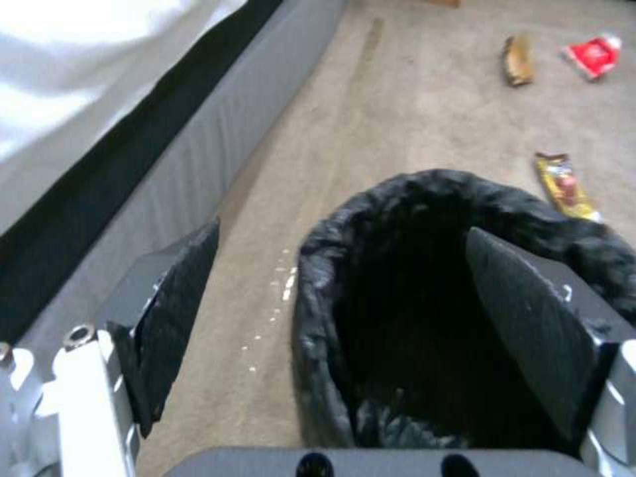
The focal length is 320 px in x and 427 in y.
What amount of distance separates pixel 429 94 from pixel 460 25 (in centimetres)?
45.5

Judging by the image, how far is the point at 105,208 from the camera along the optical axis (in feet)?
1.23

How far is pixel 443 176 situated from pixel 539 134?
28.49 inches

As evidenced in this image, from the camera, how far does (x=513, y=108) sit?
907 mm

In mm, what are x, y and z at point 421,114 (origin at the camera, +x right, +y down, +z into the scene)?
(282, -251, 880)

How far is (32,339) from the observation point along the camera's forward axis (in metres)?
0.31

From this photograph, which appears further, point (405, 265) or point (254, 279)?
point (254, 279)

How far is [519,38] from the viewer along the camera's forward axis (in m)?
1.02

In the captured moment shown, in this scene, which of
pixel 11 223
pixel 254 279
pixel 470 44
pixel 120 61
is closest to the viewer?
pixel 11 223

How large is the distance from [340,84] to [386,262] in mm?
712

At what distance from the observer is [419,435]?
15.53 inches

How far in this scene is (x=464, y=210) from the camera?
31.3 cm

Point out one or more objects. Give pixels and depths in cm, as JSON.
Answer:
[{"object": "black-lined trash bin", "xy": [318, 345], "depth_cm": 20.0}, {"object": "yellow wrapper", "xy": [564, 186], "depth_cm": 71.9}]

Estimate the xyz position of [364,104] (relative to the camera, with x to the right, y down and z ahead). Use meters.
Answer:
(0.129, -0.276, 0.898)

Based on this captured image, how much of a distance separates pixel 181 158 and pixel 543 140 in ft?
2.84

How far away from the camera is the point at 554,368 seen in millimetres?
92

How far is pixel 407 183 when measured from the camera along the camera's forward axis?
0.30 m

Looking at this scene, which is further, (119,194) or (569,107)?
(569,107)
